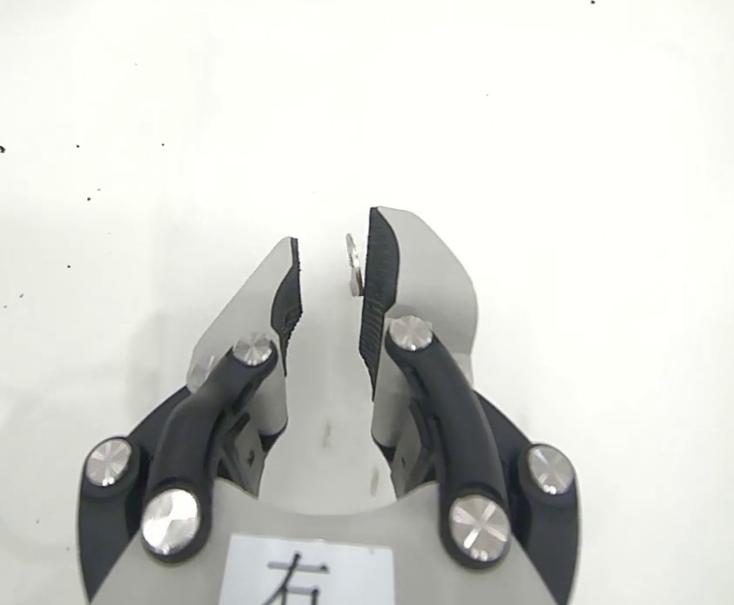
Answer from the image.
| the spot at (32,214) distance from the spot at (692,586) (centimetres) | 27.1 |
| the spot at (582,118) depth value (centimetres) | 16.7 |
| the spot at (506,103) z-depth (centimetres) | 16.4 |
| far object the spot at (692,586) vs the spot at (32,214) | spot at (692,586) |
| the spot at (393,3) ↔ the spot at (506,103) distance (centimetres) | 6.4 |
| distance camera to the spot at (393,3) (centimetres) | 16.1 |
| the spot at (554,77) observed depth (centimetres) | 16.7 |
